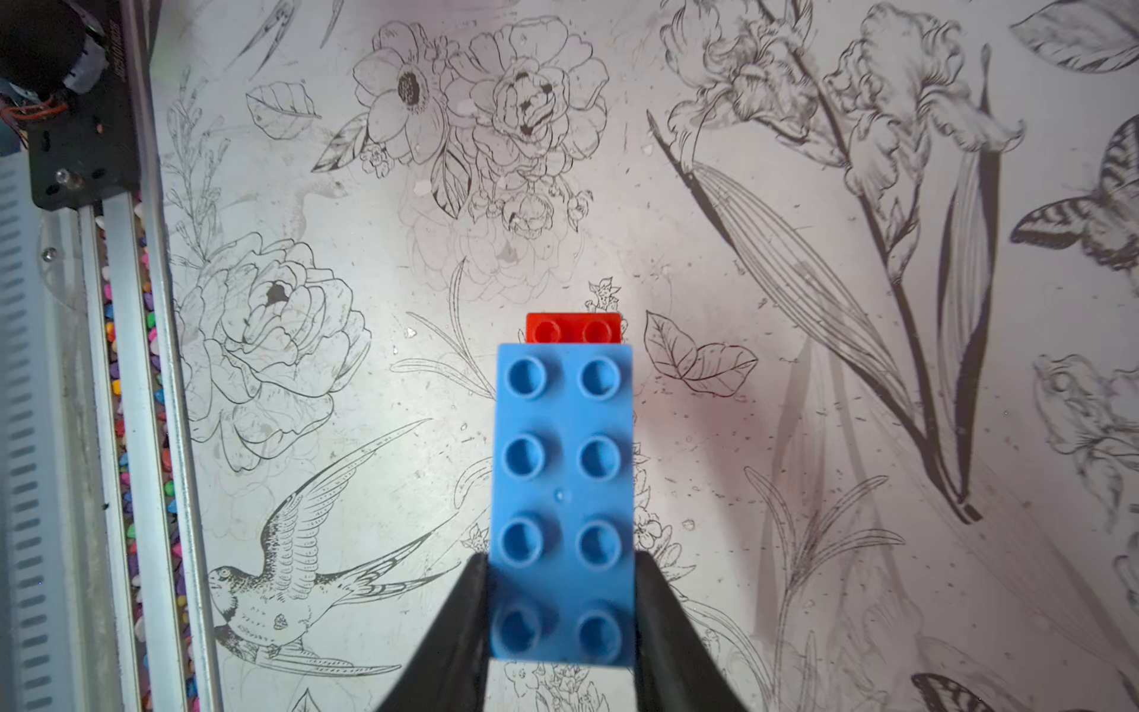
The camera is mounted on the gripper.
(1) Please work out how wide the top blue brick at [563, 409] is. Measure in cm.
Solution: About 3.1 centimeters across.
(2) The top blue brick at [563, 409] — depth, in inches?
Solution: Close to 3.5 inches.
